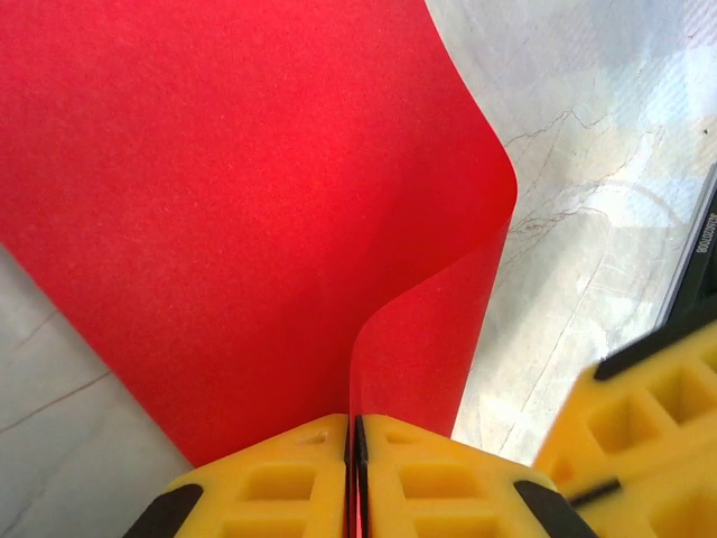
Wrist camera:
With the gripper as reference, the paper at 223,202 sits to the left.
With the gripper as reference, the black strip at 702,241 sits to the right.
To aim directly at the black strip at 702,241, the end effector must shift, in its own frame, down.
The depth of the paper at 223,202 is 7 cm.
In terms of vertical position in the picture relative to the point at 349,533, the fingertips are further up.
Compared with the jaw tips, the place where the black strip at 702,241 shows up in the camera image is higher.
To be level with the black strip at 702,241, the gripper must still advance 22 cm.
